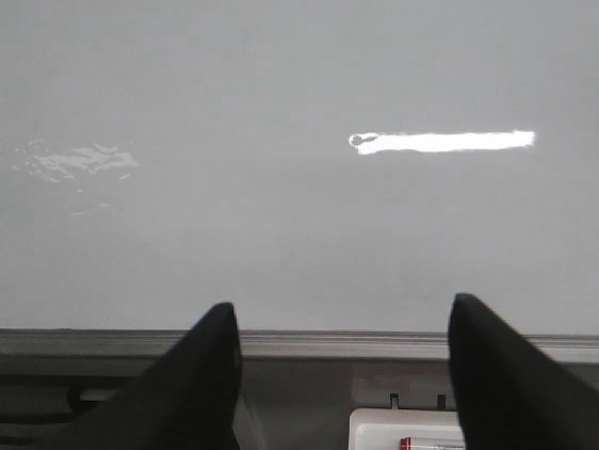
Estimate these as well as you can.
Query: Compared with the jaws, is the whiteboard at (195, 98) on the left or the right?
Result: left
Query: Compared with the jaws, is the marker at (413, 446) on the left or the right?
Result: right
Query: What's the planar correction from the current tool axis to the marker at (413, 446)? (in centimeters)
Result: 5.9 to the right, 28.1 down
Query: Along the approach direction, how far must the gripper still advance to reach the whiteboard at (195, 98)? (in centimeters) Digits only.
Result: 25.6
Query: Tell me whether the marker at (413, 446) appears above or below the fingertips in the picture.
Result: below
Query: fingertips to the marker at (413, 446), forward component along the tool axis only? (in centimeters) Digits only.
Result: 23.9
